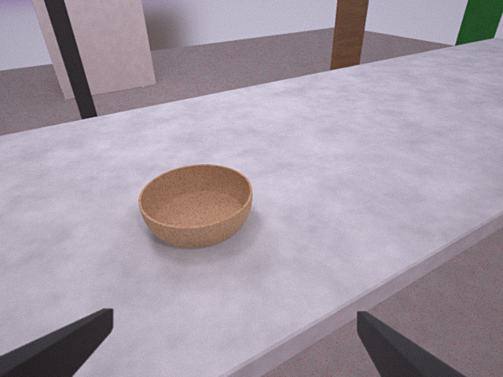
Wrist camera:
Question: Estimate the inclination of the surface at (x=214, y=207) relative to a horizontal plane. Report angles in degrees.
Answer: 0

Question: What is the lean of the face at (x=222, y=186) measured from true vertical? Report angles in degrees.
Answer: 25

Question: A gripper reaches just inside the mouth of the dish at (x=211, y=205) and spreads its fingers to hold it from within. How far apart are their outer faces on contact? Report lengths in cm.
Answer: 11.1

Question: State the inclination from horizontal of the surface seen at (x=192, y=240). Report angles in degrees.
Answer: 76

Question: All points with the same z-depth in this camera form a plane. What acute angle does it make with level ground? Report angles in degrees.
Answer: 56

